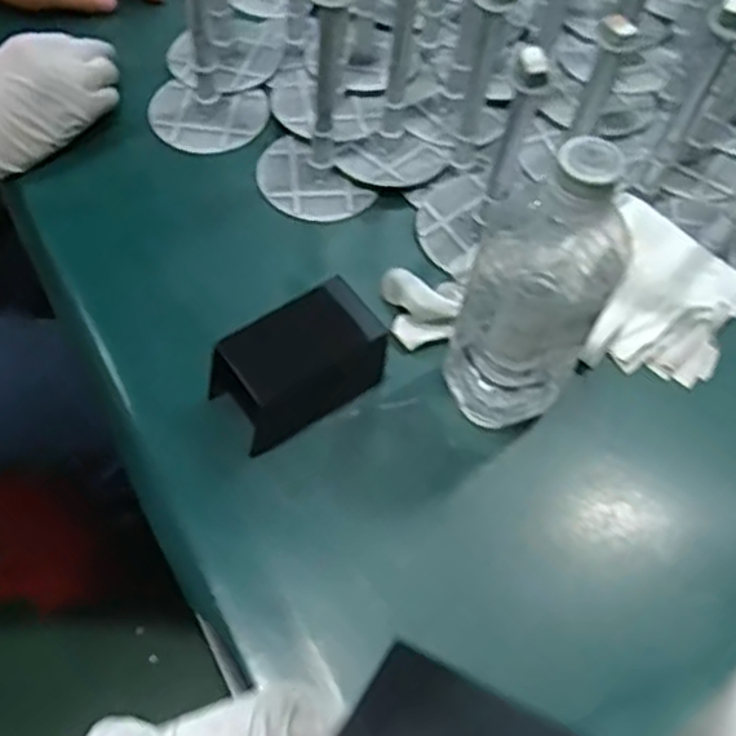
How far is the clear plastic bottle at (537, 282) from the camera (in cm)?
44.8
